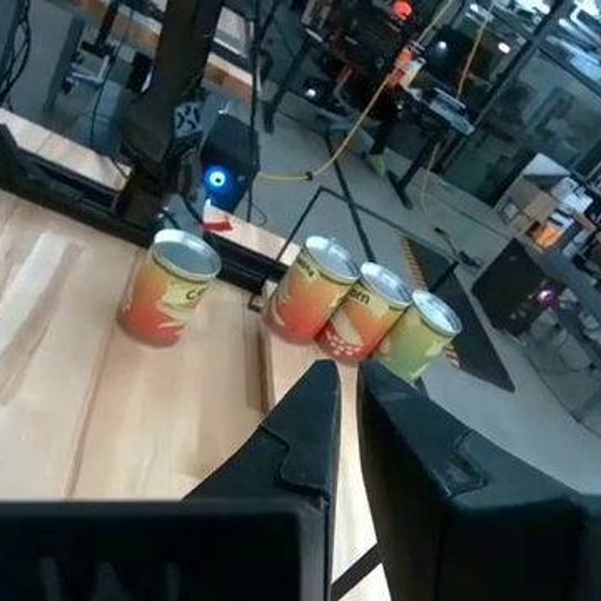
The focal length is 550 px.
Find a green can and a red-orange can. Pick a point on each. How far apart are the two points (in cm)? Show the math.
Green can: pixel (428, 326), depth ~ 58.2 cm
Red-orange can: pixel (371, 308), depth ~ 56.9 cm
Offset in the image plane ~ 6.5 cm
Depth offset = 58.2 - 56.9 = 1.3 cm
Straight-line distance = sqrt(offset in the image plane**2 + depth offset**2) = sqrt(6.5**2 + 1.3**2) = 6.6 cm
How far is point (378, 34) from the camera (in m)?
3.543
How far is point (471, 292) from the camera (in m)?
3.650
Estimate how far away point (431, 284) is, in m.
3.366
